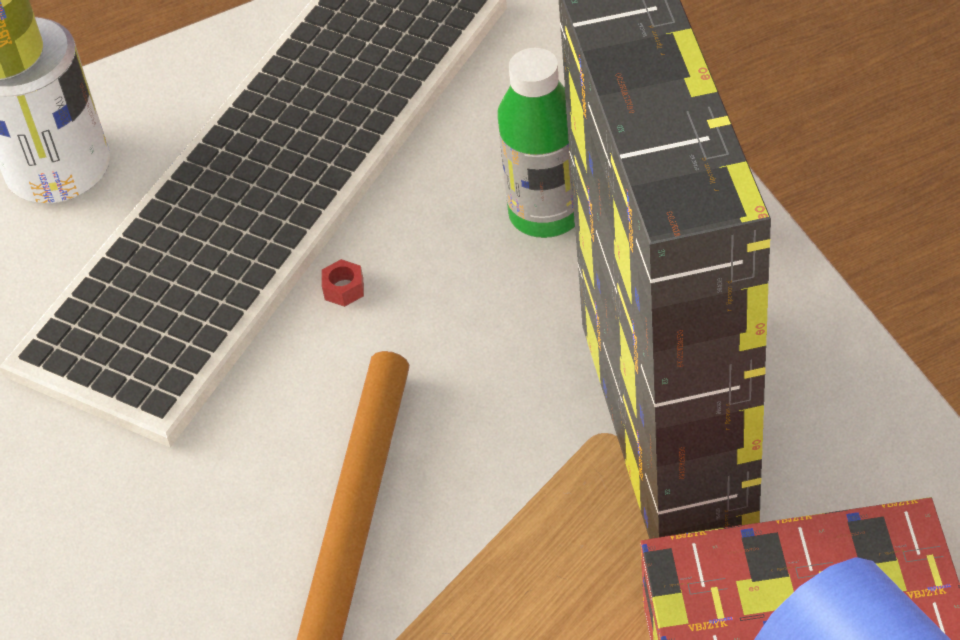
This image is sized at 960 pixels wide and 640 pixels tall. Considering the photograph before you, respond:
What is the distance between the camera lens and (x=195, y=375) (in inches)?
49.38

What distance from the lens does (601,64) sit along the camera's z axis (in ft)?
3.320

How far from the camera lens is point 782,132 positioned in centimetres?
255.9

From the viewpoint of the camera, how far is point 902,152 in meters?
2.519

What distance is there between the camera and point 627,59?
39.87 inches

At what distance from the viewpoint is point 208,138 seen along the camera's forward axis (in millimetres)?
1383

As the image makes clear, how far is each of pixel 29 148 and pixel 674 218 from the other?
0.555m

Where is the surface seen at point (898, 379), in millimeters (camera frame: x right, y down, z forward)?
(253, 36, 1223)

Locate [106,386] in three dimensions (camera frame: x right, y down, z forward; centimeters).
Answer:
(-23.1, 4.1, 125.1)

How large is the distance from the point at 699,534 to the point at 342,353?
0.295 metres

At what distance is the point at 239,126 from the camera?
1.390 meters

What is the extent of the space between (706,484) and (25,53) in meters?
0.526

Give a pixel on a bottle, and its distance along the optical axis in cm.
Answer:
(536, 146), 125.6 cm

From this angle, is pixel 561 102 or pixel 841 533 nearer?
pixel 841 533

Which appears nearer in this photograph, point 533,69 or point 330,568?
point 330,568

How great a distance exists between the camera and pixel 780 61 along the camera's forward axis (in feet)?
8.665

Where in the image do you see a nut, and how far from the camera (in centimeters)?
(341, 274), 130.8 centimeters

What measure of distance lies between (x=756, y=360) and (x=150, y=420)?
0.406 meters

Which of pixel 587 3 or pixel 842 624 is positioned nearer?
pixel 842 624
